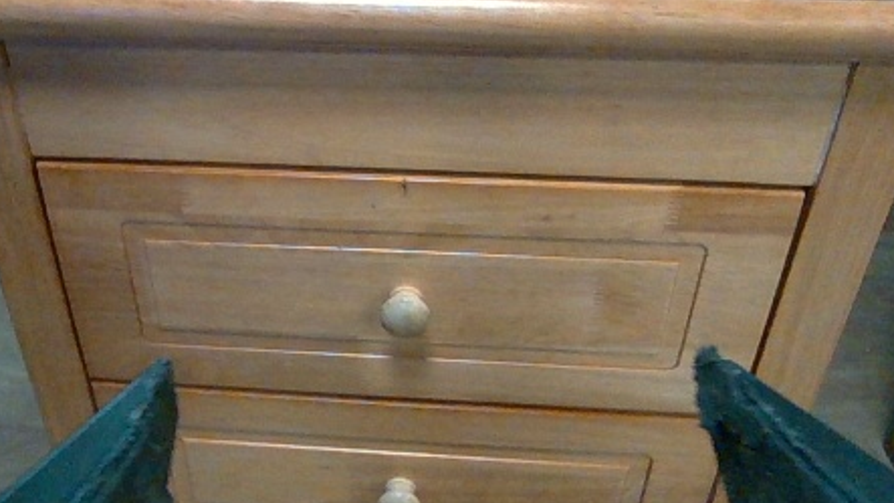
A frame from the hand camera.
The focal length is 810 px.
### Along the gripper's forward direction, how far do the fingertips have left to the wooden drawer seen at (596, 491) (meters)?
Approximately 0.260m.

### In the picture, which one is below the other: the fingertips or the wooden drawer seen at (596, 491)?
The wooden drawer seen at (596, 491).

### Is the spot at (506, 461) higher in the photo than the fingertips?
No.

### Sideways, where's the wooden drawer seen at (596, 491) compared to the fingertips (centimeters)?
Right by 13.4cm.

